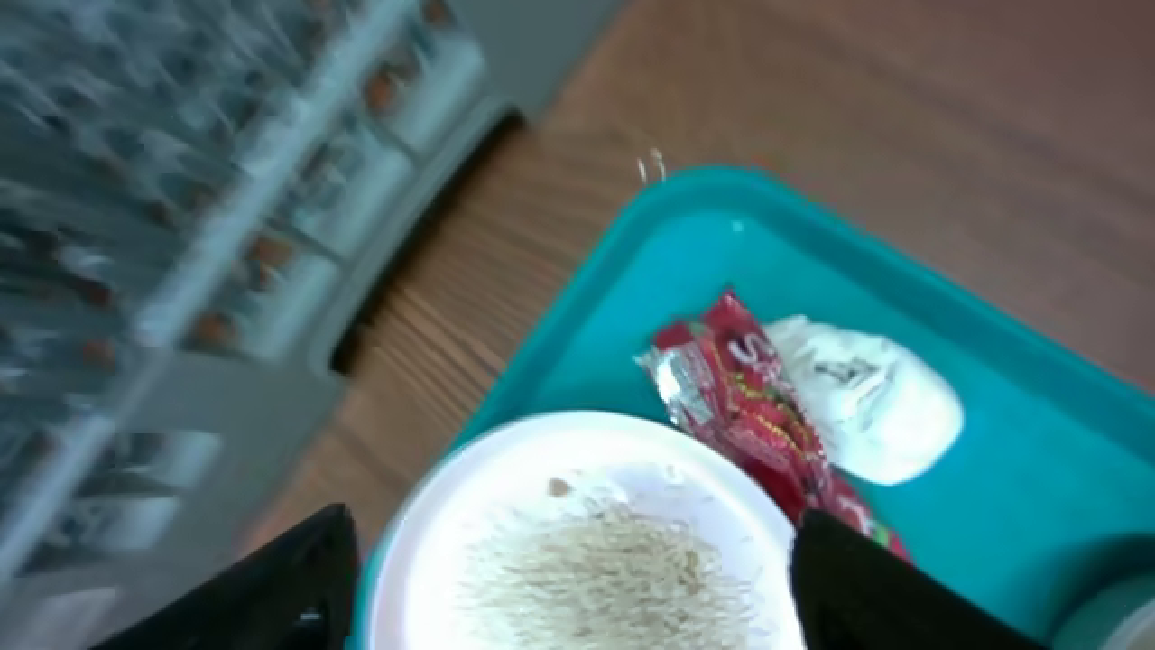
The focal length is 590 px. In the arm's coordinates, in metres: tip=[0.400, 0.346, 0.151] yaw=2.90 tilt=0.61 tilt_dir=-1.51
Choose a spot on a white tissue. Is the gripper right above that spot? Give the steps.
White tissue: pixel (879, 405)
Where the gripper would land: (648, 463)
Error right in the picture ≈ 0.081 m
Error up in the picture ≈ 0.023 m
Picture right, in the arm's axes = (cos(yaw), sin(yaw)) = (cos(2.90), sin(2.90)) = (-0.971, 0.239)
Picture up, in the arm's axes = (-sin(yaw), cos(yaw)) = (-0.239, -0.971)
Move = error right × picture right + error up × picture up = 0.081 × (-0.971, 0.239) + 0.023 × (-0.239, -0.971) = (-0.084, -0.003) m
New position = tip + move = (0.400, 0.346) + (-0.084, -0.003) = (0.316, 0.343) m
Length of the move = √((-0.084)² + (-0.003)²) = 0.084 m
Lined up (within 0.02 m)? 0.084 ≥ 0.02, so no
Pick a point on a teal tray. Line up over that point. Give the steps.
Teal tray: pixel (1024, 522)
Where the gripper would land: (648, 463)
Error right in the picture ≈ 0.138 m
Error up in the picture ≈ -0.020 m
Picture right, in the arm's axes = (cos(yaw), sin(yaw)) = (cos(2.90), sin(2.90)) = (-0.971, 0.239)
Picture up, in the arm's axes = (-sin(yaw), cos(yaw)) = (-0.239, -0.971)
Move = error right × picture right + error up × picture up = 0.138 × (-0.971, 0.239) + (-0.020) × (-0.239, -0.971) = (-0.129, 0.052) m
New position = tip + move = (0.400, 0.346) + (-0.129, 0.052) = (0.271, 0.398) m
Length of the move = √((-0.129)² + 0.052²) = 0.139 m
Already lined up (within 0.02 m)? 0.139 ≥ 0.02, so no
